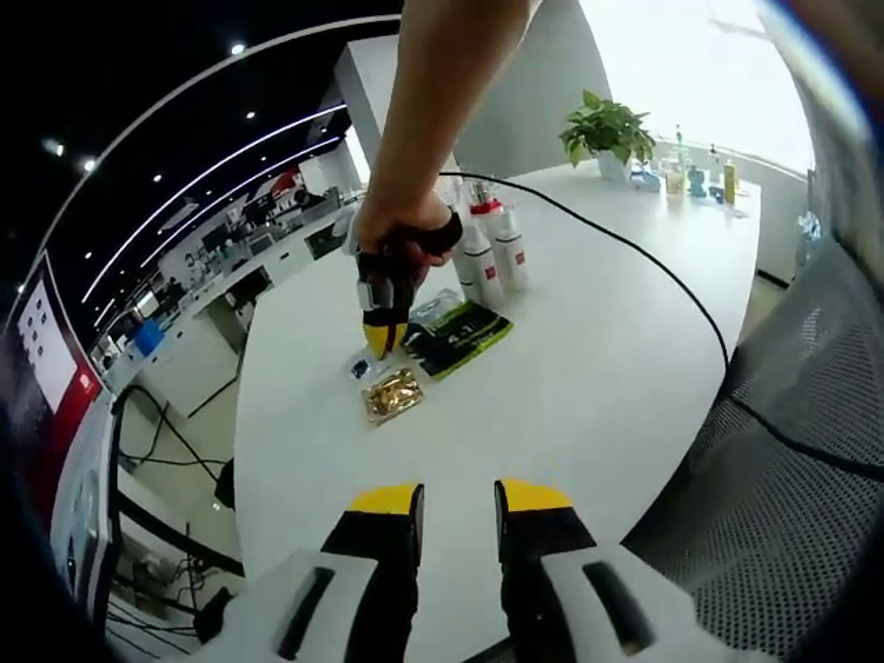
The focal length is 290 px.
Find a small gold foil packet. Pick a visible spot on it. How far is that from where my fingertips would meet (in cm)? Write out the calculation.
Where the fingertips would meet: pixel (449, 460), depth ≈ 12.4 cm
Small gold foil packet: pixel (397, 392), depth ≈ 31.4 cm
Ahead = object depth - fingertip depth = 31.4 - 12.4 = 19.0 cm
Right of the fingertips ≈ -6.1 cm
Down from the fingertips ≈ -0.2 cm
Total distance = √(ahead² + right² + down²) = √(19.0² + (-6.1)² + (-0.2)²) = 20.0 cm
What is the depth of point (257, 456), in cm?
29.3
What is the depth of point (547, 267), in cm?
43.8
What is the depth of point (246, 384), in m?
0.44
